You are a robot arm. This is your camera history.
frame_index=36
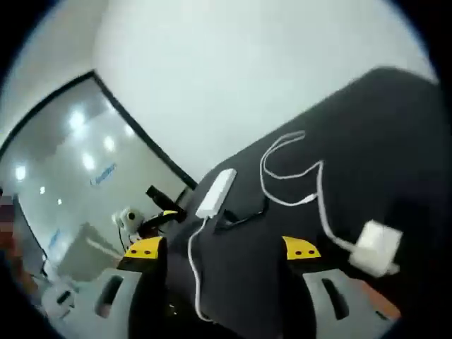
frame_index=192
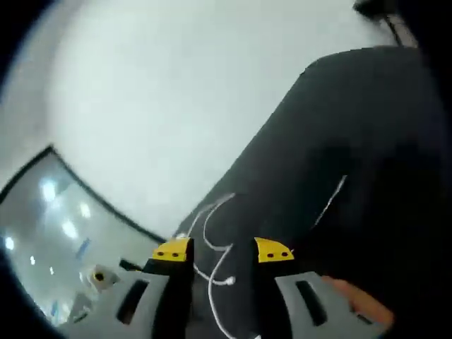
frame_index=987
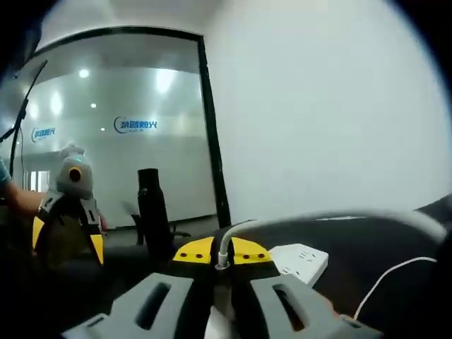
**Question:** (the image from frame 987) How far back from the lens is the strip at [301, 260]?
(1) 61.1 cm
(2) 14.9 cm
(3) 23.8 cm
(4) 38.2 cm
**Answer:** 2

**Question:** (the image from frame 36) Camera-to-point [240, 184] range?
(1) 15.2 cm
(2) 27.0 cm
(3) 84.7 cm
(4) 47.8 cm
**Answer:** 4

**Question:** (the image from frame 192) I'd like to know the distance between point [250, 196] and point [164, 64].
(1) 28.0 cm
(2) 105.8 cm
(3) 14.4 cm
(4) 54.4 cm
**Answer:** 4

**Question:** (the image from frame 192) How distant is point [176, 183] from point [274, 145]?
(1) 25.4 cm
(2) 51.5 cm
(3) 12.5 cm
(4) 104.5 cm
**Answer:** 2

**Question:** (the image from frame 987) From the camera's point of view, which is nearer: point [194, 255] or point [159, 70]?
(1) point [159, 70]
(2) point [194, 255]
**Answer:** 2

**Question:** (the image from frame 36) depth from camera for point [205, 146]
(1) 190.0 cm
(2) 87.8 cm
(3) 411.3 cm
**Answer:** 2

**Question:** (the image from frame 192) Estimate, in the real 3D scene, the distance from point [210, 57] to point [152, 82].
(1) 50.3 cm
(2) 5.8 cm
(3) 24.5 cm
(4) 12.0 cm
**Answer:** 3

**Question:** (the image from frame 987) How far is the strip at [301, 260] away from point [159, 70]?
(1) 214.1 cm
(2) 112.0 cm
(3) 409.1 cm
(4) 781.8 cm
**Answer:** 2

